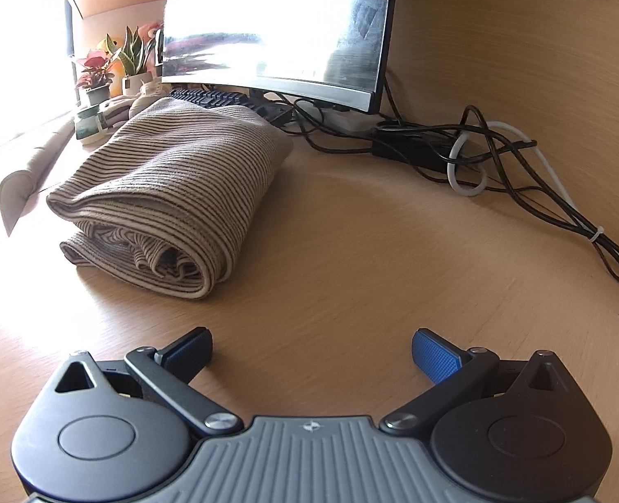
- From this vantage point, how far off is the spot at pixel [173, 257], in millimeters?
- Estimated at 164 mm.
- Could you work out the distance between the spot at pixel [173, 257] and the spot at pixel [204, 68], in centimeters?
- I get 40.5 cm.
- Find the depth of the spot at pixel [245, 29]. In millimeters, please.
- About 291 mm.
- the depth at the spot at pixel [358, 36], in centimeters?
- 18.1 cm from the camera.
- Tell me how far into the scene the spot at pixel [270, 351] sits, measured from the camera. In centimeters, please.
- It's 14.2 cm away.
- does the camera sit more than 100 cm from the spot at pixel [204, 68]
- No
